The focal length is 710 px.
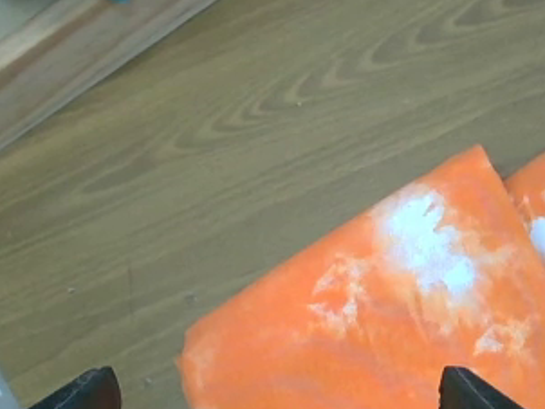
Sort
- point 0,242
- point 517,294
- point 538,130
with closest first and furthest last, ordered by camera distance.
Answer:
point 517,294 → point 538,130 → point 0,242

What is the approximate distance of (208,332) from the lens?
32.2cm

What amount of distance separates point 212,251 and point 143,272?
3.9cm

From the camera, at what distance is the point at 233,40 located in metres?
0.422

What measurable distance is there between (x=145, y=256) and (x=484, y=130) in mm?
191

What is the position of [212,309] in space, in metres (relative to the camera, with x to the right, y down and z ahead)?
(-0.031, 0.054, 0.364)

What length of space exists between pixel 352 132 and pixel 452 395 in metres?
0.267

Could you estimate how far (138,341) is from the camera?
0.365 m

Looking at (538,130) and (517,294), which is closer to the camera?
(517,294)

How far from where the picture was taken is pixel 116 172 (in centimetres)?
40.4

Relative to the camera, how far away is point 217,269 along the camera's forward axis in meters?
0.371

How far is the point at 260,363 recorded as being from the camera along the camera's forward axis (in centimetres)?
31.0

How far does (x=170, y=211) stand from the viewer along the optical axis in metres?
0.389

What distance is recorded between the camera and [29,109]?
0.414 meters

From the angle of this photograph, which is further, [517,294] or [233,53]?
[233,53]

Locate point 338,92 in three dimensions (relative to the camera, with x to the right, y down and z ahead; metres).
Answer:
(0.036, -0.060, 0.396)

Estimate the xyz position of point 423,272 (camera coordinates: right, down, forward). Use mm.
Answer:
(67, 30, 311)

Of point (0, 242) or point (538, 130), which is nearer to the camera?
point (538, 130)

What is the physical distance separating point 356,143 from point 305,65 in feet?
0.185

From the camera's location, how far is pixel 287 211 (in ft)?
1.233

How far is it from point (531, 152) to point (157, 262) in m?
0.202

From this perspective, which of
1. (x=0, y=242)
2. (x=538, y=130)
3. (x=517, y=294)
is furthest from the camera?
(x=0, y=242)

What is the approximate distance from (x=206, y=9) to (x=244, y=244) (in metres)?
0.149
